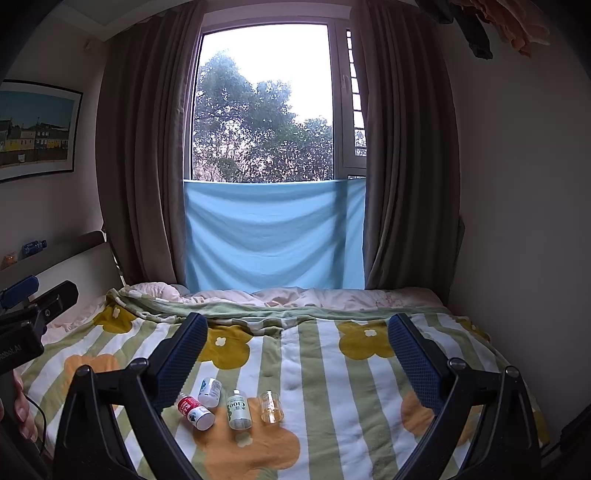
**How far into the scene is the spot at pixel (207,63), counting from the camera?**
0.921 m or so.

**The spot at pixel (161,245) and the spot at pixel (357,383): distance?**
I get 1.106 m.

**At what distance from the camera does the spot at pixel (461,334) appear?**
Around 0.656 m.

**How much distance separates the camera from the spot at pixel (119,292)?**
0.785 m.

**What distance is there between the spot at pixel (157,225) and the spot at pixel (207,63)?**
Looks like 0.997 m.

**please estimate depth for the spot at pixel (357,383)**
Looks like 0.573 m.

